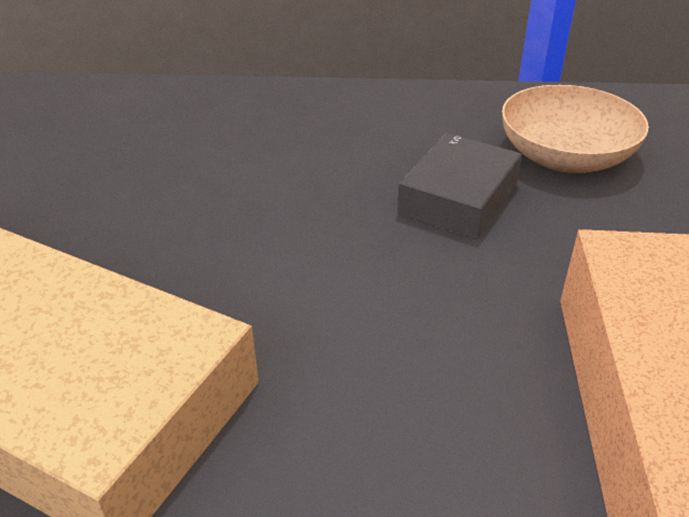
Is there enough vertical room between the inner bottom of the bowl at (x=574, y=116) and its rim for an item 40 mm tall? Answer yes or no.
no
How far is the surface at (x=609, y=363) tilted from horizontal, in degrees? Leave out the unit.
89
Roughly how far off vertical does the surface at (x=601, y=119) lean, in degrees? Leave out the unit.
42
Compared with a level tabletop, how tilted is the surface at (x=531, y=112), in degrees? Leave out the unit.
50
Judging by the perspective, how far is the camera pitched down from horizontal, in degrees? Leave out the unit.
40
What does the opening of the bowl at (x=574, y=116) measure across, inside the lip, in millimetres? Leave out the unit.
82
